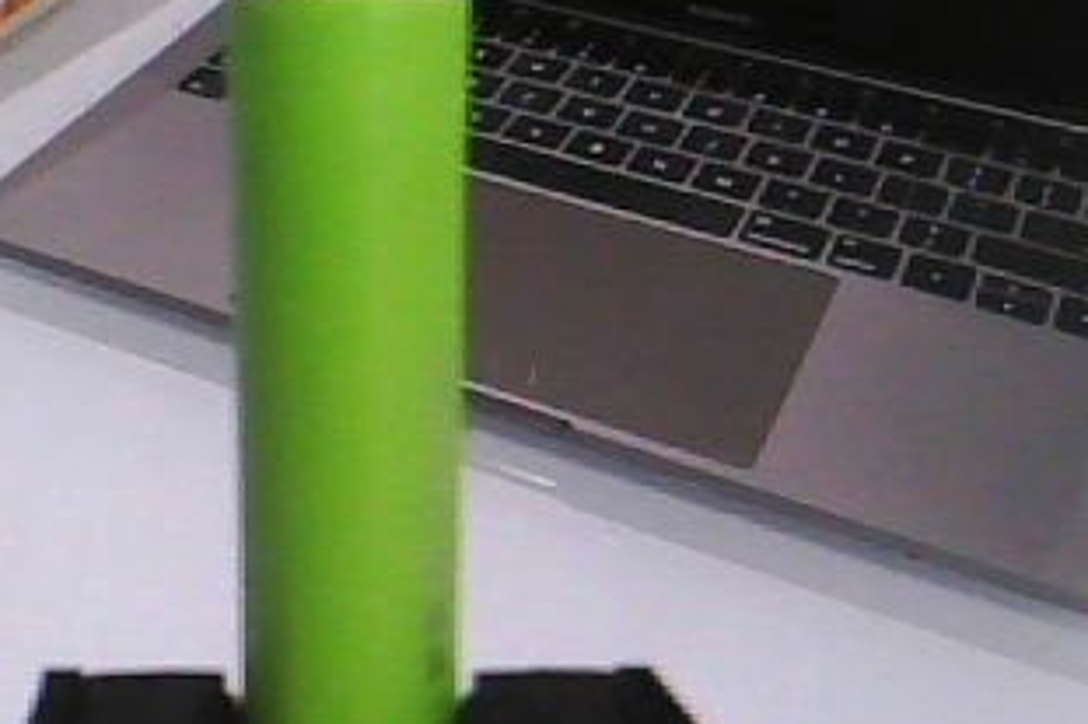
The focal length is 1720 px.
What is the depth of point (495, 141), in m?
0.50
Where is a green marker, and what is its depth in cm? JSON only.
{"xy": [351, 29], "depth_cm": 9.4}
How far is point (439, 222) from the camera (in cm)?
10.0
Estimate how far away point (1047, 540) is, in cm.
37.3
